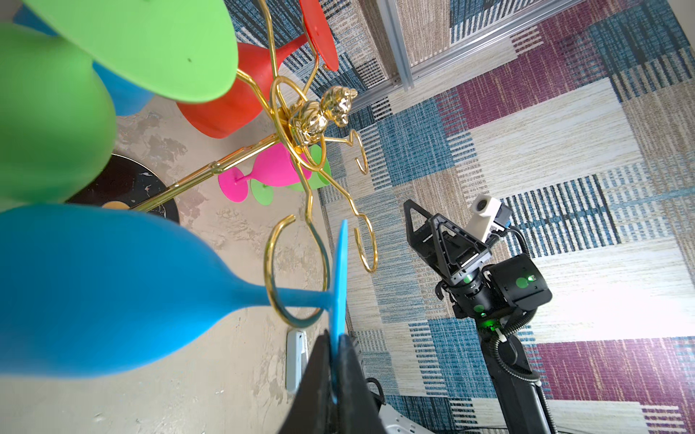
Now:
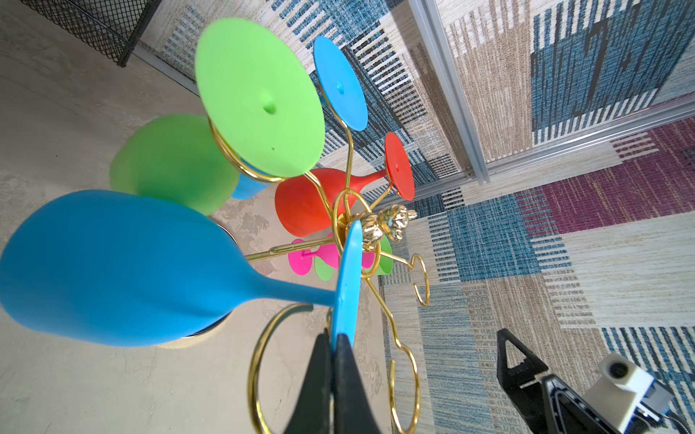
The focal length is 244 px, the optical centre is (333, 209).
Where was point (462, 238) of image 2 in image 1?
[391, 146]
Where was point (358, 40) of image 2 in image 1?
out of view
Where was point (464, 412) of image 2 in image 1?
[400, 288]
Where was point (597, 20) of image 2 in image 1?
out of view
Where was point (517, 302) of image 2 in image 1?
[437, 194]
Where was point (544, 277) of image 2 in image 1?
[456, 169]
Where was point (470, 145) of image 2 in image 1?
[395, 42]
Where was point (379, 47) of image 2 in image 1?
out of view
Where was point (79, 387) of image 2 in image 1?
out of view
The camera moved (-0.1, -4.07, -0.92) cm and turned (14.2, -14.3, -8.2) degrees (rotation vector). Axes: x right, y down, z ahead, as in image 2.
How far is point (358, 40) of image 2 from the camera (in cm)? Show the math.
Same point in image 1: out of view, so can't triangulate
Depth: about 41.8 cm
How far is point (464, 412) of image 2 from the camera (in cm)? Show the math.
Same point in image 1: (400, 288)
Lens distortion: small, but non-square pixels can throw off triangulation
Depth: about 63.2 cm
